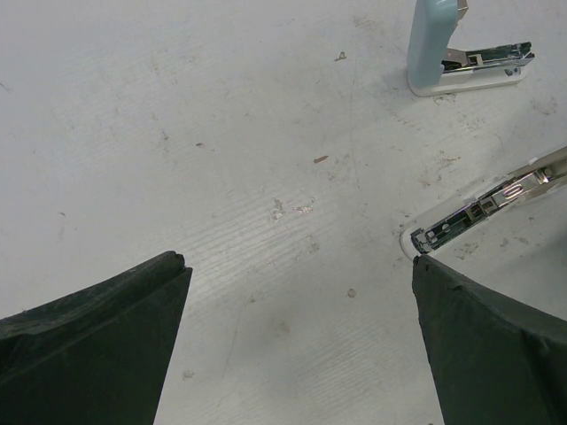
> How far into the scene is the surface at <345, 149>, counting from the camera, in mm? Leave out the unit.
315
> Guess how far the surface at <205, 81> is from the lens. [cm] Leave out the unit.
32.1
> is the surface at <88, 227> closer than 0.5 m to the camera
Yep
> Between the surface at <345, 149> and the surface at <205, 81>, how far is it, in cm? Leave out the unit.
12.8
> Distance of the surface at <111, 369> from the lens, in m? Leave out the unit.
0.096
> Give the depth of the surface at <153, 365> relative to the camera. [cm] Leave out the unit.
12.0
